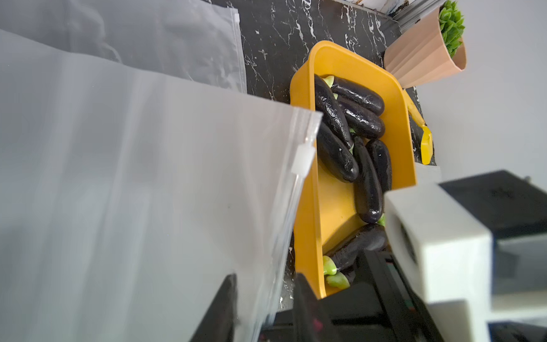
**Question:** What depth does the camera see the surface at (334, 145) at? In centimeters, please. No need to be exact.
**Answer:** 32

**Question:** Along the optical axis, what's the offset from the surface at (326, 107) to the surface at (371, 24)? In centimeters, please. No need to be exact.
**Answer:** 19

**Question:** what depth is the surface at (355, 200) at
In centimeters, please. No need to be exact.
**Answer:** 39

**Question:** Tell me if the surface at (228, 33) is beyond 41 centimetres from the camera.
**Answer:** Nope

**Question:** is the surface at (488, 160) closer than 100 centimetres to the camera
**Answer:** Yep

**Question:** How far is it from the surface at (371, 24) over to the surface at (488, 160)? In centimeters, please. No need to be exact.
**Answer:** 43

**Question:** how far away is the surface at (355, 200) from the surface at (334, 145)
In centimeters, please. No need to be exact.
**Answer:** 12

